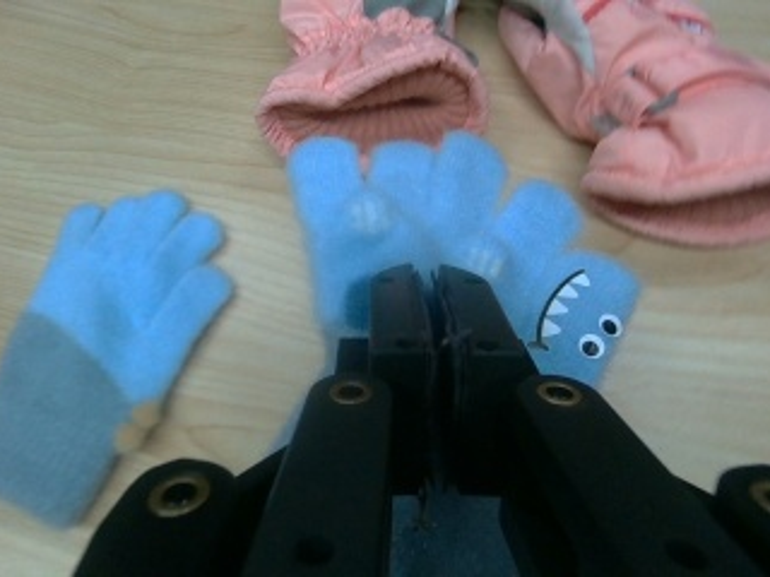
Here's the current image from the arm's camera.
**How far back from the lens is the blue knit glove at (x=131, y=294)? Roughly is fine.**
21 centimeters from the camera.

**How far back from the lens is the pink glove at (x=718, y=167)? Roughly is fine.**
18 centimeters from the camera.

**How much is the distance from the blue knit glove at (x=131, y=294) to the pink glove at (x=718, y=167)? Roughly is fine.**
Best guess: 22 centimeters.

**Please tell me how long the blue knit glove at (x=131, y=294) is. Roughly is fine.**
That's around 13 centimeters.

